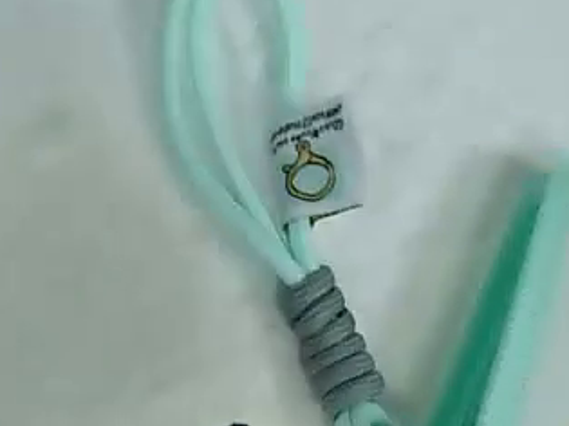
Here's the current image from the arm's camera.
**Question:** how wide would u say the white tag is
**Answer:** 21 millimeters

